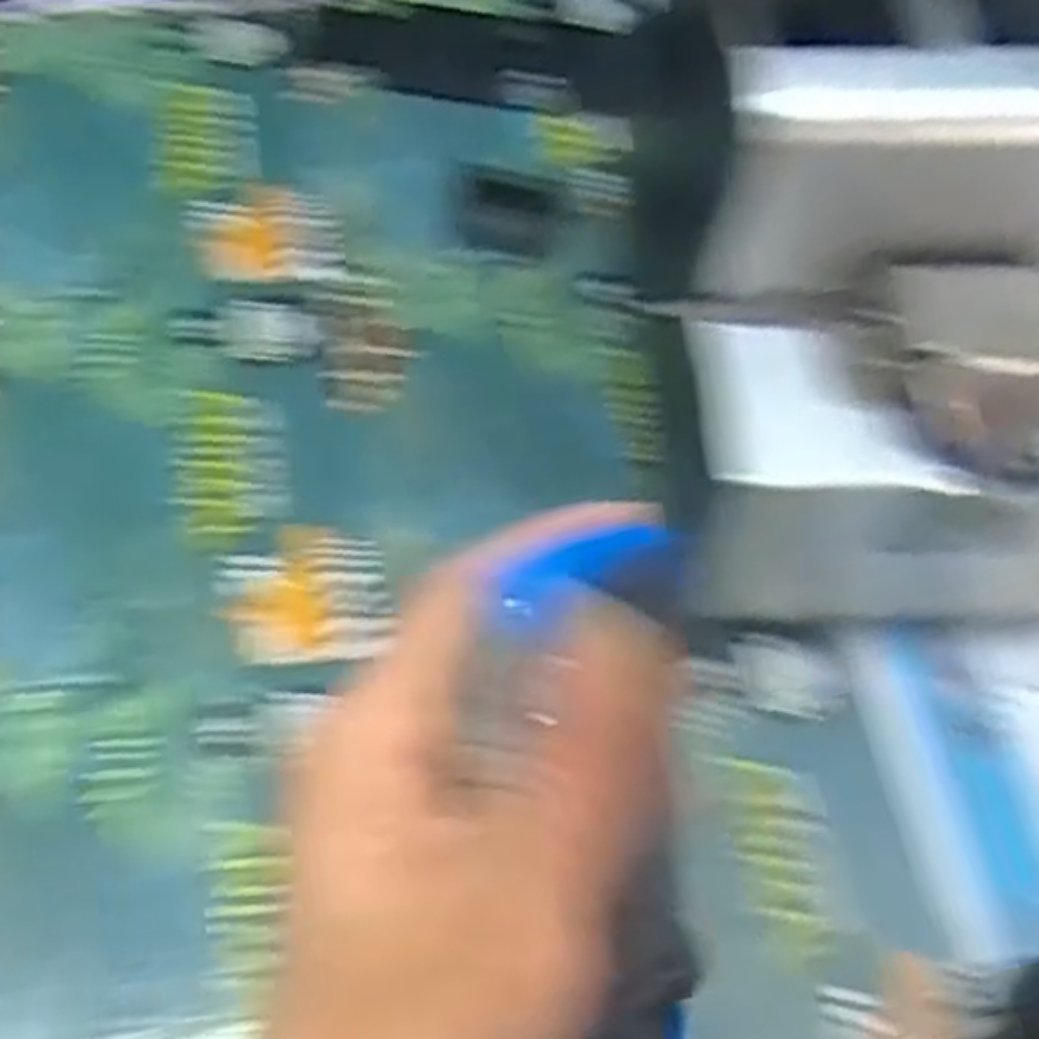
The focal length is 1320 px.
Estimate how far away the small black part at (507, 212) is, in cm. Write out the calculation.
Opposite edges: (456, 212), (557, 212)
Real size ≈ 3.7 cm
Apparent size = 557 - 456 = 101 px
Distance = focal length · real size / apparent size = 1320 · 3.7 / 101 = 48.4 cm
